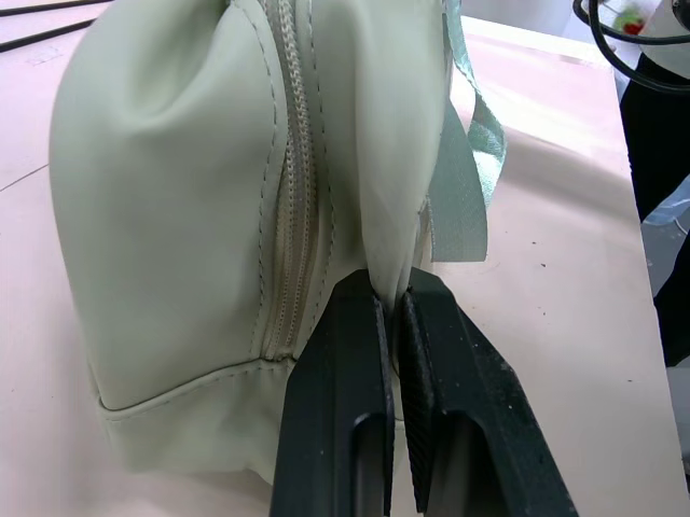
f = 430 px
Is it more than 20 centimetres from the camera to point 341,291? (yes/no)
no

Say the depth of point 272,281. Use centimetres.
roughly 9.8 centimetres

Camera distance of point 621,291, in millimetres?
roughly 244 millimetres

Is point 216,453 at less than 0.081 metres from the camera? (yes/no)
no

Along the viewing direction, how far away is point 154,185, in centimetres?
roughly 8.0 centimetres

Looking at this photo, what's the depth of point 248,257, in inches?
roughly 3.6 inches

